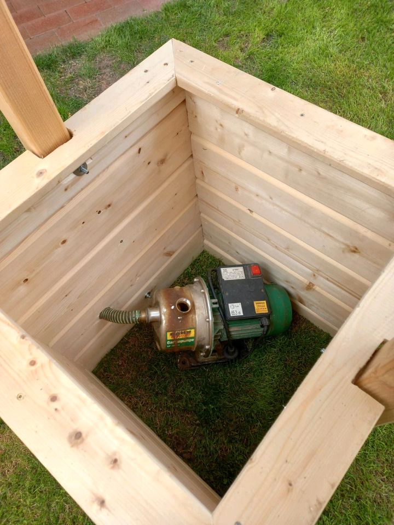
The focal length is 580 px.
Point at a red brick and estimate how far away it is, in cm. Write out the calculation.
Pixel: (47, 23)
Edge pixels: (26, 30), (68, 16)
Size in pixels = √((68 − 26)² + (30 − 16)²) = 44 px
Real size ≈ 15.2 cm
Distance from the camera = focal length × real size / size in pixels = 580 × 15.2 / 44 = 200.4 cm
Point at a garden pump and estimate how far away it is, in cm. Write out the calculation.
Pixel: (213, 315)
Edge pixels: (99, 317), (290, 302)
Size in pixels = √((290 − 99)² + (317 − 302)²) = 192 px
Real size ≈ 45.3 cm
Distance from the camera = focal length × real size / size in pixels = 580 × 45.3 / 192 = 136.8 cm
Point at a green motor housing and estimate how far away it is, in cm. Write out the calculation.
Pixel: (248, 304)
Edge pixels: (211, 284), (289, 327)
Size in pixels = √((289 − 211)² + (327 − 284)²) = 89 px
Real size ≈ 21.3 cm
Distance from the camera = focal length × real size / size in pixels = 580 × 21.3 / 89 = 138.8 cm
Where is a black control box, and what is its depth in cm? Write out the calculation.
Pixel: (243, 291)
Edge pixels: (231, 266), (255, 317)
Size in pixels = √((255 − 231)² + (317 − 266)²) = 56 px
Real size ≈ 13.6 cm
Distance from the camera = focal length × real size / size in pixels = 580 × 13.6 / 56 = 140.9 cm
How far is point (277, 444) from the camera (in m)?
0.91
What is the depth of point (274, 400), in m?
1.48
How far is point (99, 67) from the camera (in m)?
1.85
